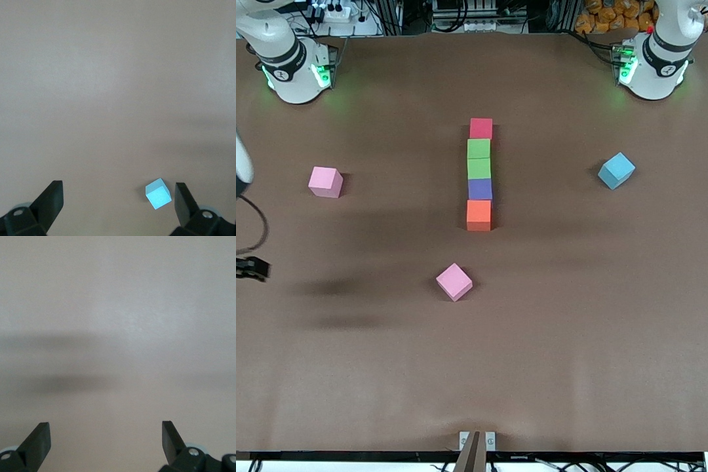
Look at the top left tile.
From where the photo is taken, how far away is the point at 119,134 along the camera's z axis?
0.638 meters

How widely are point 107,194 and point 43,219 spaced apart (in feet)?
1.918

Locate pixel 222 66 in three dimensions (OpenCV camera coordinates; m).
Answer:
(0.327, -0.162, 0.573)

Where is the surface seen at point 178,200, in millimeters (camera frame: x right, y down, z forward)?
(46, 63, 141)

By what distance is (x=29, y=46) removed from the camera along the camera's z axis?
636 millimetres

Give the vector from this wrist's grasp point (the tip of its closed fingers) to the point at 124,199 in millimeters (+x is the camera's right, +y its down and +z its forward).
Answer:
(22, 220, 501)

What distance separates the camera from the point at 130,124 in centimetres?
63.0

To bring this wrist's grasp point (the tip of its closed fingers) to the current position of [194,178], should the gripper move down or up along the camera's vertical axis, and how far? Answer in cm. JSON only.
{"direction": "down", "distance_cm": 14.1}

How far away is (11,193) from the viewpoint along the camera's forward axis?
710 millimetres

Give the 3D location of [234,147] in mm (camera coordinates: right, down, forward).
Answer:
(386, 98, 599)

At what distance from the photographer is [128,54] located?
602 mm

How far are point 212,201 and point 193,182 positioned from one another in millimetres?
99

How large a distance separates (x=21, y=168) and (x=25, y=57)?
1.255ft

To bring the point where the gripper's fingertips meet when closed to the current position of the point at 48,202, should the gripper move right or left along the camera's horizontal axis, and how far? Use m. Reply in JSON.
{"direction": "left", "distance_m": 0.049}

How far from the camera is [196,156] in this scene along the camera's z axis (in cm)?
61.7

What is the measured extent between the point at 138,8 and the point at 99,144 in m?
0.451

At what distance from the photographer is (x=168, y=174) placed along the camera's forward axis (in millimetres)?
636

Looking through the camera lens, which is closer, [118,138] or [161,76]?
[161,76]

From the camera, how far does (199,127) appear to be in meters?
0.604

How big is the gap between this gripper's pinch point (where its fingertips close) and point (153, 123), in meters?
0.473

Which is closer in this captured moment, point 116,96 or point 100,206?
point 116,96

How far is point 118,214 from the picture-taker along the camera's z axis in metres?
0.675

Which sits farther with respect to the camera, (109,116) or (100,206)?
(100,206)

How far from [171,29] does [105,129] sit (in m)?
0.379

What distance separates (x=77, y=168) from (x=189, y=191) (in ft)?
1.930
